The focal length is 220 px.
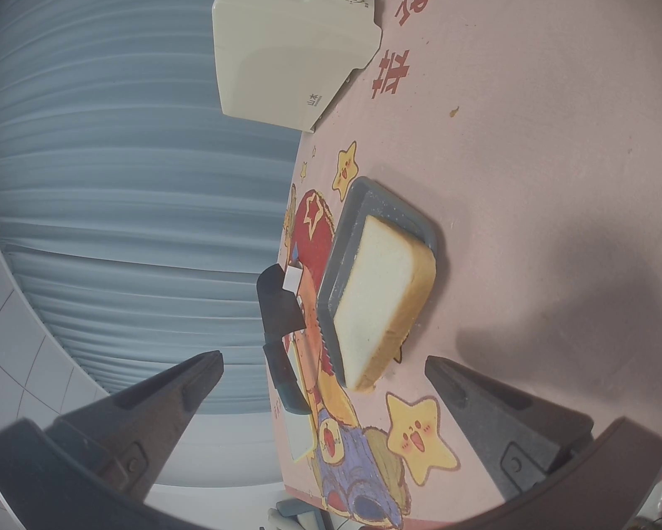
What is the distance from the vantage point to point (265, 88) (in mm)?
206

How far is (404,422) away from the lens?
117 mm

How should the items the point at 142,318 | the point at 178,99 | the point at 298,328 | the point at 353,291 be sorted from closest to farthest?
1. the point at 353,291
2. the point at 298,328
3. the point at 178,99
4. the point at 142,318

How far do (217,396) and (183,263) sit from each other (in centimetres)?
206.9

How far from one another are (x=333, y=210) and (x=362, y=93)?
128mm

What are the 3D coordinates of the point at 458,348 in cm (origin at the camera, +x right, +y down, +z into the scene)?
(6.0, 4.0, 9.1)

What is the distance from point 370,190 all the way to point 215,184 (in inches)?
34.48

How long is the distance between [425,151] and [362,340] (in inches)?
4.54

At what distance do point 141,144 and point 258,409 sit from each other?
11.362 feet

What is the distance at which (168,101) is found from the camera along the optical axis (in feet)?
1.739

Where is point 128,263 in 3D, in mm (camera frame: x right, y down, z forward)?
(-1081, 7, 893)

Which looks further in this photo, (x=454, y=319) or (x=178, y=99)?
(x=178, y=99)

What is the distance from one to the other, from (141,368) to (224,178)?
6.647 feet

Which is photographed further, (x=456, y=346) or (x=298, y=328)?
(x=298, y=328)

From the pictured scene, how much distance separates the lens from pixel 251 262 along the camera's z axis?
1.131 meters

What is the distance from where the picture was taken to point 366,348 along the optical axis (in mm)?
113

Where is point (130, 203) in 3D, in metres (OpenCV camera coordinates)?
(-0.888, -0.258, 0.713)

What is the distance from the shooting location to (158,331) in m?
1.281

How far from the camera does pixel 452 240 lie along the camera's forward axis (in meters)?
0.098

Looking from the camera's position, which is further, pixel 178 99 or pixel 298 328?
pixel 178 99

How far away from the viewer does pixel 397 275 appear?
0.096m

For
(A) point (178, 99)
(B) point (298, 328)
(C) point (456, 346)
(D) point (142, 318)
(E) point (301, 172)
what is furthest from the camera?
(D) point (142, 318)

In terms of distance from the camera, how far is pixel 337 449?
0.201 meters
